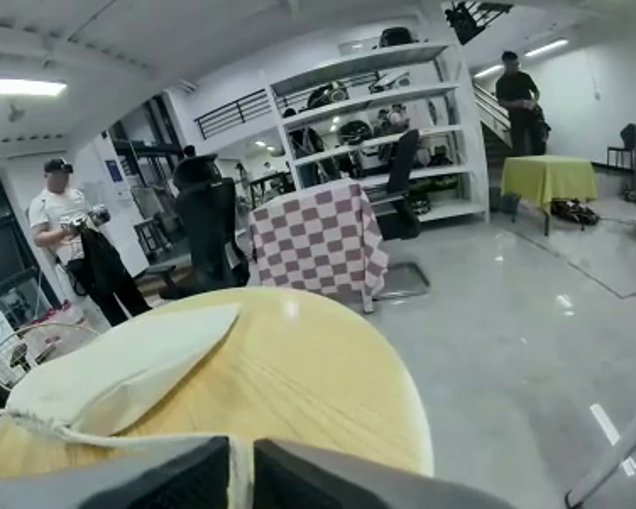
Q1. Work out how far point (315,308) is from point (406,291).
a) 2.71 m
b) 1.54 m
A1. b)

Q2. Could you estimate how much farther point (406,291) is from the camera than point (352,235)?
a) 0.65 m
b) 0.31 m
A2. b)

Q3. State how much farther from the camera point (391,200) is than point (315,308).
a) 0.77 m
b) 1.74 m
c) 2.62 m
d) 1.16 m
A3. d)

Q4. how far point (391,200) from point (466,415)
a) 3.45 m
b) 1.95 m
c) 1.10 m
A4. c)

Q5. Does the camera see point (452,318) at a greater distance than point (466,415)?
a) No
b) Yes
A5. b)

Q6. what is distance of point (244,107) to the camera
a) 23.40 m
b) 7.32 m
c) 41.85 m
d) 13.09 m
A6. b)

